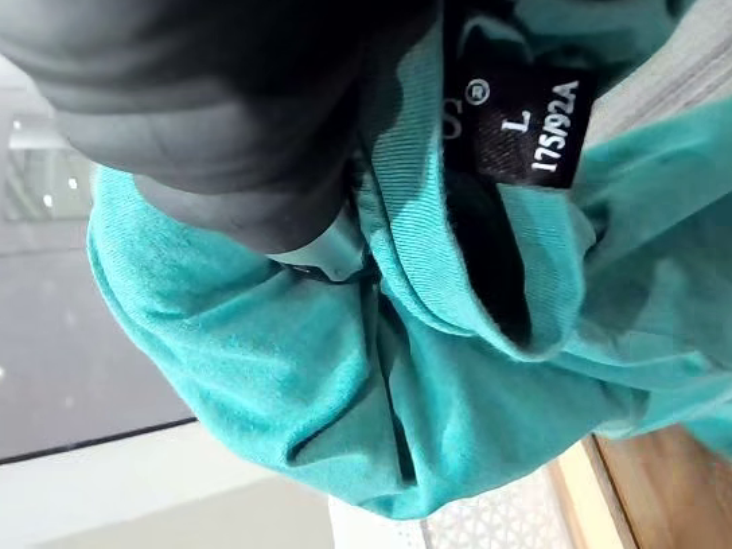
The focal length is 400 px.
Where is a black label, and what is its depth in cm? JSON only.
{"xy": [516, 121], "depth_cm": 7.5}
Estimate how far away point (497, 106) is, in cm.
7.5
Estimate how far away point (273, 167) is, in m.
0.061
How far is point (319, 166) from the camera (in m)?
0.067
